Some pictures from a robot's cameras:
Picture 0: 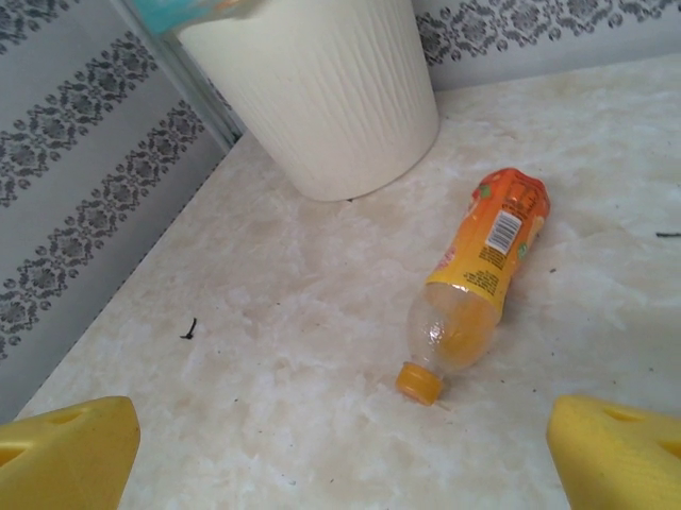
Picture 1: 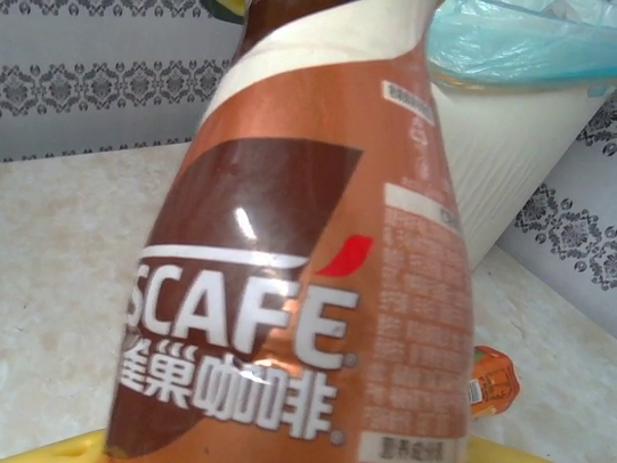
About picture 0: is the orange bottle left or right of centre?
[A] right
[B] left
A
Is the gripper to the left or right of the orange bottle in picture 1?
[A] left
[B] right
A
